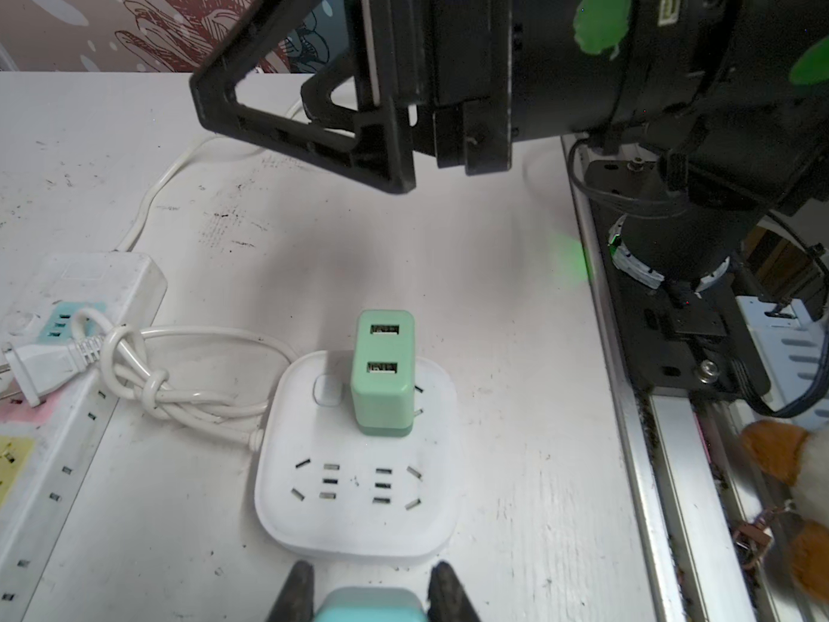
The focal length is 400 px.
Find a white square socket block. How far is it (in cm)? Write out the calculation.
Position in the image: (355, 496)
Endpoints: (262, 446), (460, 465)
Span in pixels = √((460 - 262)² + (465 - 446)²) = 199 px
Actual span ≈ 9.7 cm
Distance = focal length · actual span / span in pixels = 400 · 9.7 / 199 = 19.5 cm
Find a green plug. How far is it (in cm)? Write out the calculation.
Position in the image: (379, 377)
Endpoints: (351, 372), (414, 373)
Span in pixels = √((414 - 351)² + (373 - 372)²) = 63 px
Actual span ≈ 2.6 cm
Distance = focal length · actual span / span in pixels = 400 · 2.6 / 63 = 16.5 cm
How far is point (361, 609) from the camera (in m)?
0.08
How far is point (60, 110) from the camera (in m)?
0.44
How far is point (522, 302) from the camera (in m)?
0.28
